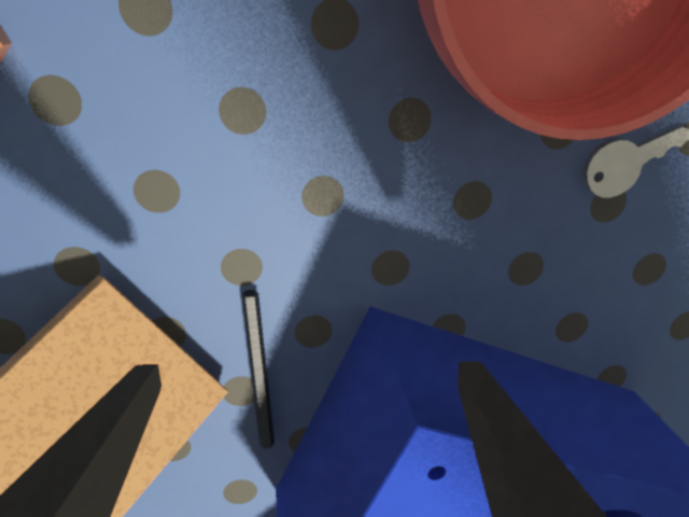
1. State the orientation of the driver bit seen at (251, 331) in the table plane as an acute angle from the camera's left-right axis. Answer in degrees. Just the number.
88
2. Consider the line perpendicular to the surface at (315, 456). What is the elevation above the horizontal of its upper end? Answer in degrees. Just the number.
0
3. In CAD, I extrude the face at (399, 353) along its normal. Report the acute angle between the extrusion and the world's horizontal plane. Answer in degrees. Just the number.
0
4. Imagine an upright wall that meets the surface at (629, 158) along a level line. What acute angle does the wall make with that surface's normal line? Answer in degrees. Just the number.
0
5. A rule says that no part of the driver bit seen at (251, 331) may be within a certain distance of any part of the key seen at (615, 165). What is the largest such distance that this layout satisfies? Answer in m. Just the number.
0.12
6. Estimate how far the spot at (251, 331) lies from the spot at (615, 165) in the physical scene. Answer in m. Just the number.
0.14
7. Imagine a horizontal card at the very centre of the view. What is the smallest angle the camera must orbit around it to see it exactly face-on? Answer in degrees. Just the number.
27
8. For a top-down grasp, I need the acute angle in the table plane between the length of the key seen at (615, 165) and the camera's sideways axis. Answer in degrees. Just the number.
32
